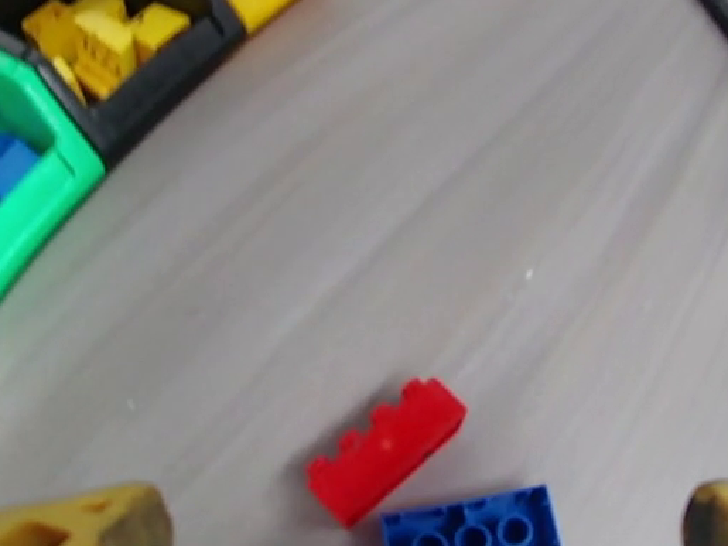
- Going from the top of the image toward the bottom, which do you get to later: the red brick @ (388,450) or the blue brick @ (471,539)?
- The blue brick.
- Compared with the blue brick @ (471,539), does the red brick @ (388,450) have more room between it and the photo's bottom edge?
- Yes.
